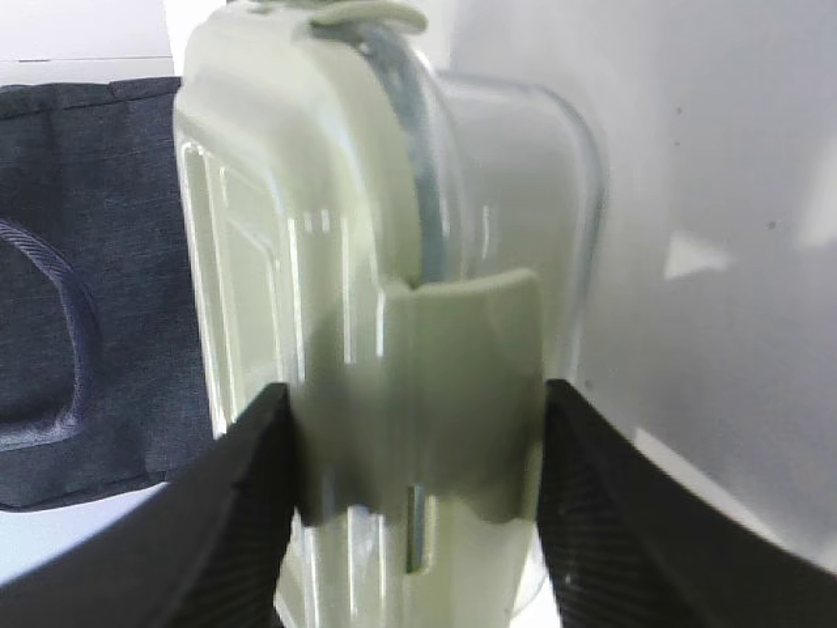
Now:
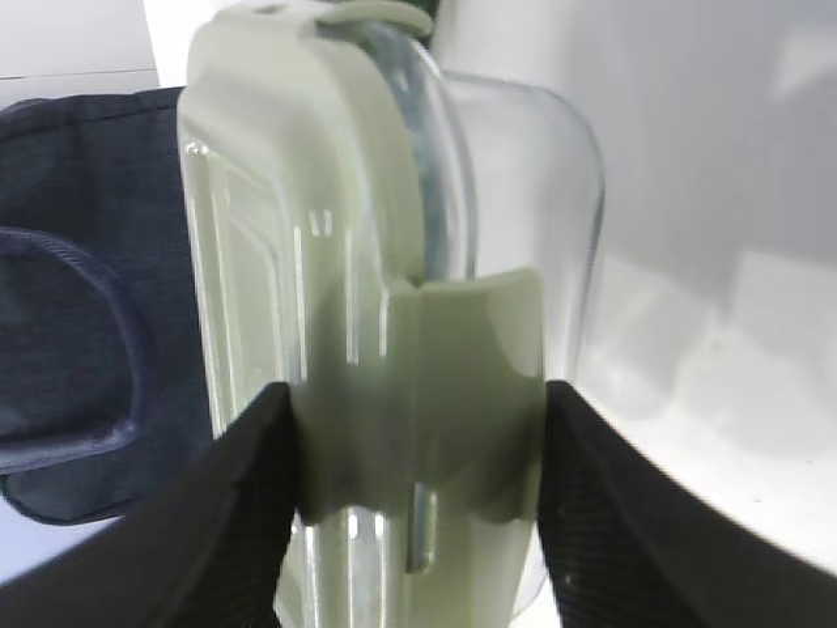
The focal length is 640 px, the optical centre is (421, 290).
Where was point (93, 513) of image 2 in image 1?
[43, 502]
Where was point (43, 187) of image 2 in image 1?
[9, 174]
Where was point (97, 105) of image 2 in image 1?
[70, 94]
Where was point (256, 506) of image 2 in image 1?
on the gripper
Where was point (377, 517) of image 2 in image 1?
moved
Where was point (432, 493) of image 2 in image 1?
moved
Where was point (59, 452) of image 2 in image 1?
[6, 439]
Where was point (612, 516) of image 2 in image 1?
on the gripper
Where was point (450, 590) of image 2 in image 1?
moved
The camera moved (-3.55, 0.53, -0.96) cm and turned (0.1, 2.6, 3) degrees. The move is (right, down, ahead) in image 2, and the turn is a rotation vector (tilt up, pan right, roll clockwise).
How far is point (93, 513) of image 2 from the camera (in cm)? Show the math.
In image 1: (43, 502)
Lens distortion: small
Corrected for the turn = (43, 502) rotated by (-0.1, -2.6, -3) degrees = (15, 530)
Disparity in x = 15 - 93 = -78 px
Pixels from centre = 15 - 421 = -406 px
Depth = (focal length * move right - pixels from centre * move ahead) / disparity = (640 * (-3.55) - (-406) * (-0.96)) / (-78) = (-2272 - 389.76) / (-78) = -2661.76 / (-78) = 34.1 cm
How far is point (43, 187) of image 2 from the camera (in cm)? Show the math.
In image 1: (9, 174)
Lens distortion: small
Corrected for the turn = (9, 174) rotated by (-0.1, -2.6, -3) degrees = (-39, 195)
Disparity in x = -39 - 43 = -82 px
Pixels from centre = -39 - 421 = -460 px
Depth = (focal length * move right - pixels from centre * move ahead) / disparity = (640 * (-3.55) - (-460) * (-0.96)) / (-82) = (-2272 - 441.6) / (-82) = -2713.6 / (-82) = 33.1 cm
